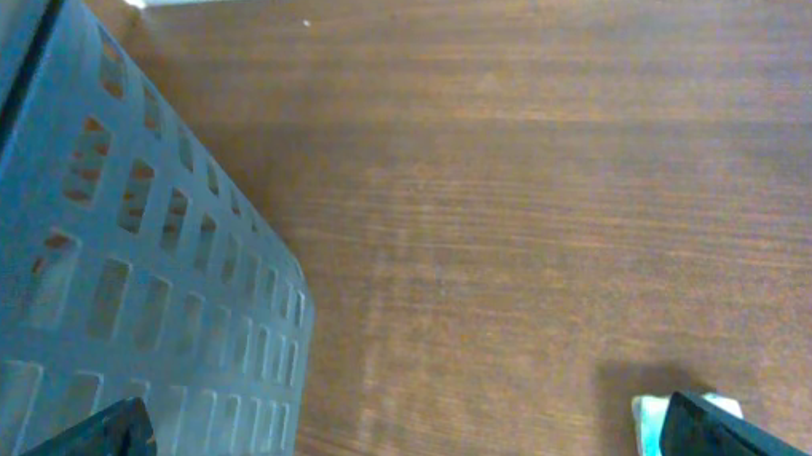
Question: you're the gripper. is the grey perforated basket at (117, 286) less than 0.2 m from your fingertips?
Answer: Yes.

